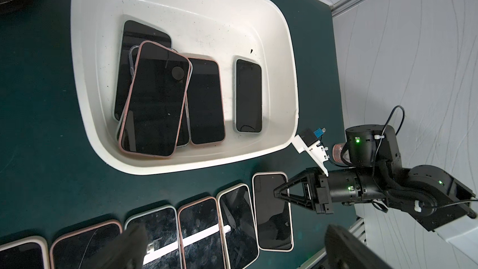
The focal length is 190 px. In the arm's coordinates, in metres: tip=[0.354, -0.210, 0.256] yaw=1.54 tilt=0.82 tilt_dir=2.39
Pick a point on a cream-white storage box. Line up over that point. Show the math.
Cream-white storage box: at (288, 54)
Where the gripper would land: (146, 181)
Gap right in the image ≈ 0.247 m
Gap up in the image ≈ 0.232 m
Image right, in the arm's axes = (cos(yaw), sin(yaw)) = (cos(1.54), sin(1.54)) = (0.031, 1.000)
Image up, in the arm's axes = (-sin(yaw), cos(yaw)) = (-1.000, 0.031)
Move = gap right · image right + gap up · image up = 0.247 · (0.031, 1.000) + 0.232 · (-1.000, 0.031) = (-0.224, 0.254) m
New position = tip + move = (0.354, -0.210) + (-0.224, 0.254) = (0.130, 0.044) m
Distance to move = √((-0.224)² + 0.254²) = 0.339 m
Lined up to begin with (within 0.02 m)? 0.339 ≥ 0.02, so no
